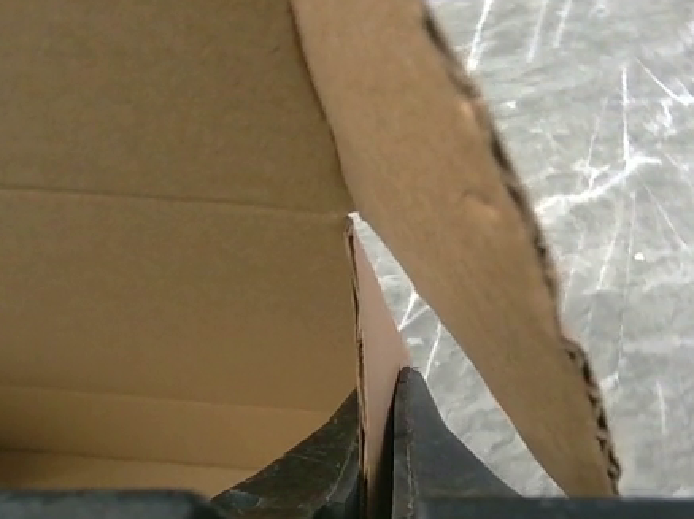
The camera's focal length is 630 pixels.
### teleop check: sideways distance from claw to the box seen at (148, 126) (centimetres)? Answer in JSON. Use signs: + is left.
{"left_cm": 5.2}

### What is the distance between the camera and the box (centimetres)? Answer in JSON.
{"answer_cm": 13.3}

